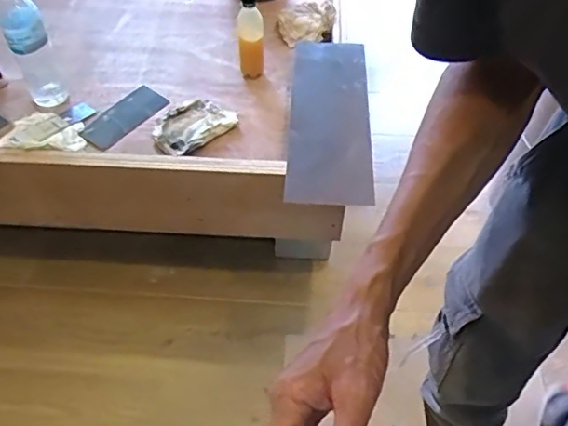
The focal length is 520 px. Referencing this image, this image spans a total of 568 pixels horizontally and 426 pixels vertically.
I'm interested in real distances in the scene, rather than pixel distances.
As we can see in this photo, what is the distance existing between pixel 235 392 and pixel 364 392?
0.88m

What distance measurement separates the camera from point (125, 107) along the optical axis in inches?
43.74

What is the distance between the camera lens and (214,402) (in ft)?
3.67

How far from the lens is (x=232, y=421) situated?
3.600 ft

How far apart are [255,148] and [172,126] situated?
17.4cm

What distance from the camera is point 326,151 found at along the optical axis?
3.273 ft

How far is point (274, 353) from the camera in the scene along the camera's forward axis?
3.884 feet

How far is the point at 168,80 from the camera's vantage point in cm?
116.2

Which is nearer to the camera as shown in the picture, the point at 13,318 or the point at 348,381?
the point at 348,381

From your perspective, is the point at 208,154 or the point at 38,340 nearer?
the point at 208,154

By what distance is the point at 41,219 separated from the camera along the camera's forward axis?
3.521 ft

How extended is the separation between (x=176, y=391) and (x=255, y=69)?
0.74m

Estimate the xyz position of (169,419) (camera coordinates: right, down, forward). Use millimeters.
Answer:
(-238, 431, 1086)

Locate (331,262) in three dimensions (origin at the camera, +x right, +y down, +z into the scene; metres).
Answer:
(0.118, 0.125, 1.311)

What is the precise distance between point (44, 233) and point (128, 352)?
0.37m

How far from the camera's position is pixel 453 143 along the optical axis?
39.3cm

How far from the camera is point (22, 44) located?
3.257ft

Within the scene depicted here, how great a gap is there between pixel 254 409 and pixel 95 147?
2.099 ft

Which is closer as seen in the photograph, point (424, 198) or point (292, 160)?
point (424, 198)

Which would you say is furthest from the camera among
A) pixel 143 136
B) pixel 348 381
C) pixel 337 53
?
pixel 337 53

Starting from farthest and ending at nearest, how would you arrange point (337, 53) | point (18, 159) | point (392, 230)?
point (337, 53), point (18, 159), point (392, 230)

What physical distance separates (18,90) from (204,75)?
393mm

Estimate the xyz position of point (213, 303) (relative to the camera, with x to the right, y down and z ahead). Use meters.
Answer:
(-0.167, 0.216, 1.239)
